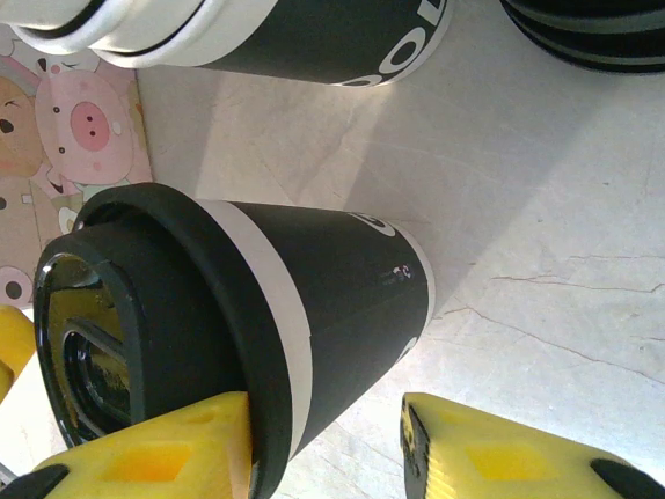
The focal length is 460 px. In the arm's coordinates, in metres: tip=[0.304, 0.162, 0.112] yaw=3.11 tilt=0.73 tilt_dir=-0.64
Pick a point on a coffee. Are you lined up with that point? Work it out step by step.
Coffee: at (324, 302)
Going straight down, the gripper lands at: (484, 319)
Error right in the image ≈ -0.013 m
Error up in the image ≈ 0.020 m
Image right, in the arm's axes = (cos(yaw), sin(yaw)) = (cos(3.11), sin(3.11)) = (-1.000, 0.032)
Image up, in the arm's axes = (-sin(yaw), cos(yaw)) = (-0.032, -1.000)
Move = error right × image right + error up × image up = -0.013 × (-1.000, 0.032) + 0.020 × (-0.032, -1.000) = (0.012, -0.020) m
Goal = tip + move = (0.304, 0.162) + (0.012, -0.020) = (0.316, 0.142) m
Distance to move = √(0.012² + (-0.020)²) = 0.023 m
Lined up (within 0.02 m)? 0.023 ≥ 0.02, so no
